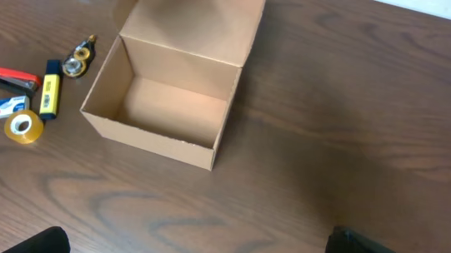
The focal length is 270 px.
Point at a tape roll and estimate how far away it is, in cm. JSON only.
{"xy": [24, 125], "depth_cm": 45.8}
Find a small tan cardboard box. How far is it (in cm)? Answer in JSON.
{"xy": [156, 107], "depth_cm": 47.3}
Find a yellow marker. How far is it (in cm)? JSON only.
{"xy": [52, 77], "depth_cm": 47.7}
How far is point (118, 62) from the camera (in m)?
0.42
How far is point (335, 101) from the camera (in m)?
0.47
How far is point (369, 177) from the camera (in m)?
0.43
